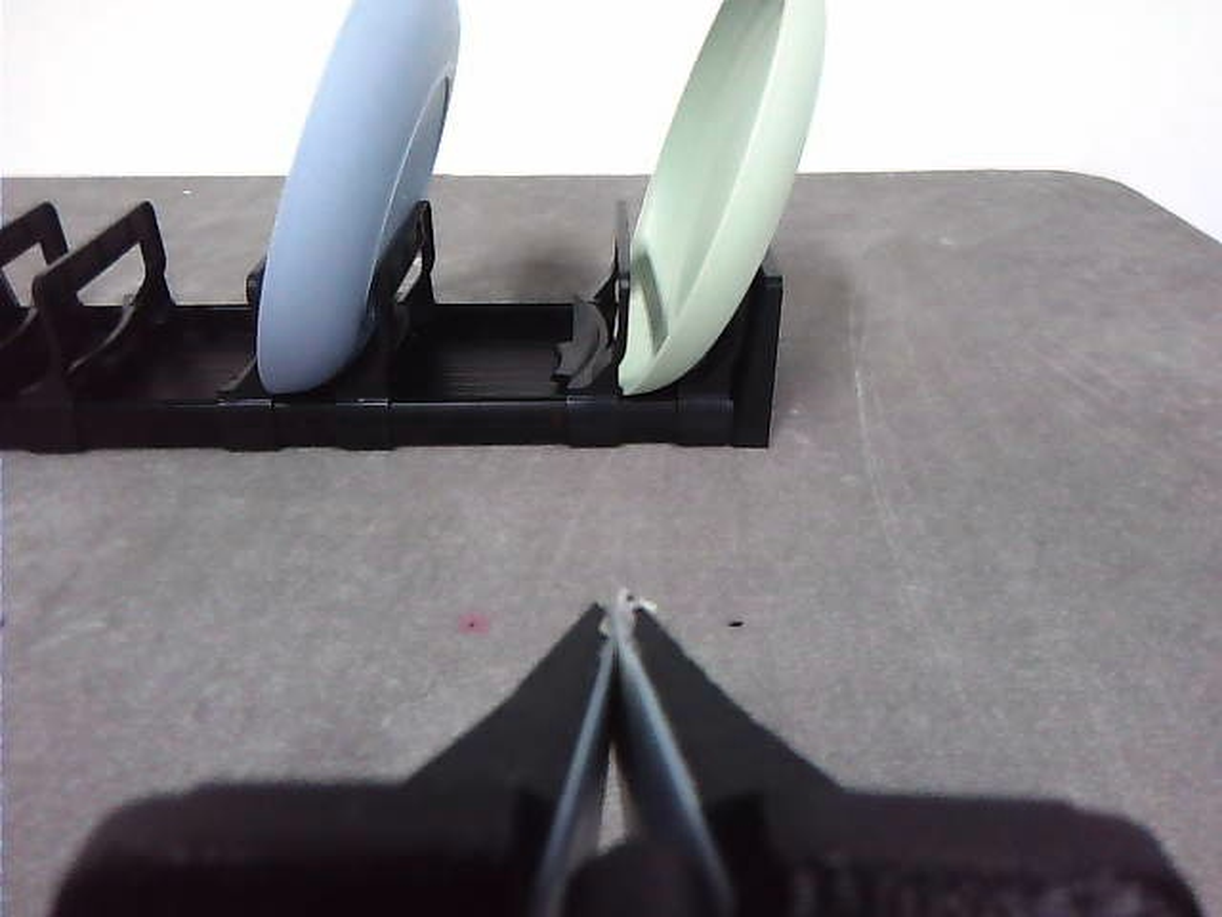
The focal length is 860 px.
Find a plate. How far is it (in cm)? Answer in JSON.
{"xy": [371, 138], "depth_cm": 29.5}
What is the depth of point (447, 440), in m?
0.39
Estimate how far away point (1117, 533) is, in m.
0.34
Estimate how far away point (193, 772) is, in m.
0.24
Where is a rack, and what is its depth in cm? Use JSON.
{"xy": [149, 371], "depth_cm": 43.5}
